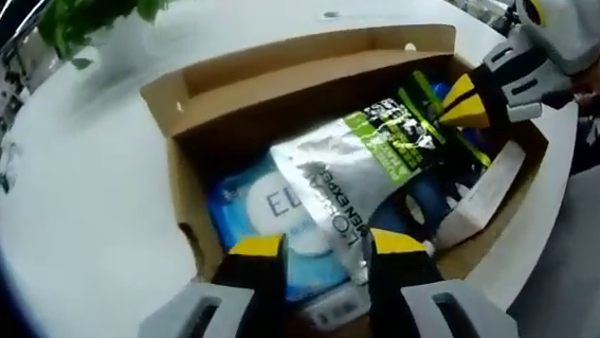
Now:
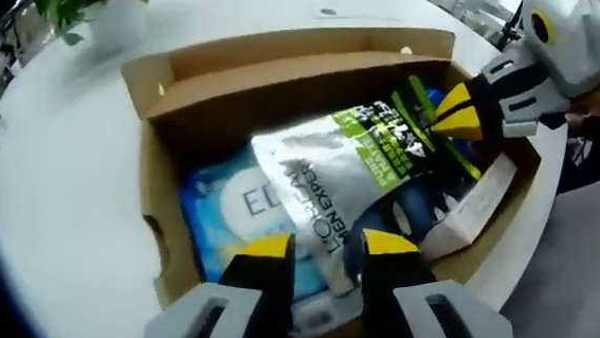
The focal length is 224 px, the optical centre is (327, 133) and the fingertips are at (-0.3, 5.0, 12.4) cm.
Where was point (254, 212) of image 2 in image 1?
[278, 213]
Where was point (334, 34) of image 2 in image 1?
[340, 37]
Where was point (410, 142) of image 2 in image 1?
[419, 136]
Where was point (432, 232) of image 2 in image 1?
[446, 220]
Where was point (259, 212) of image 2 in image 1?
[283, 212]
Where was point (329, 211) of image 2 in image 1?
[346, 207]
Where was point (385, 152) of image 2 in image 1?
[396, 148]
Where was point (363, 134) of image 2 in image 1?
[374, 132]
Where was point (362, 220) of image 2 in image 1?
[377, 214]
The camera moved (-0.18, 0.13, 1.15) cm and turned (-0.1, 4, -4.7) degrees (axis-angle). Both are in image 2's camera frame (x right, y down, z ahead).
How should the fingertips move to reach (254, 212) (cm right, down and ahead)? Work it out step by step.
Same point in image 1: (278, 213)
Lens distortion: small
With the camera's turn undone = (278, 213) rotated by (0.1, -4, 4.7) degrees = (255, 209)
Parallax in y = 209 - 212 = -3 px, too small to triangulate
Depth by eye ≈ 13.3 cm
Right of the camera ≈ -4.7 cm
Down from the camera ≈ 5.1 cm
Offset = (right, down, depth) - fingertips = (-4.7, 5.1, 13.3) - (-0.3, 5.0, 12.4) = (-4.4, 0.1, 0.9) cm
Would closing now pinch that exact spot? maybe
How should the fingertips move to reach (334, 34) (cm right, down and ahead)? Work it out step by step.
Same point in image 1: (340, 37)
Lens distortion: small
With the camera's turn undone = (340, 37) rotated by (0.1, -4, 4.7) degrees = (332, 38)
Parallax in y = 38 - 34 = 4 px, too small to triangulate
Depth by eye ≈ 30.4 cm
Right of the camera ≈ 1.0 cm
Down from the camera ≈ -14.5 cm
Offset = (right, down, depth) - fingertips = (1.0, -14.5, 30.4) - (-0.3, 5.0, 12.4) = (1.3, -19.5, 18.0) cm
Would closing now pinch that exact spot? no
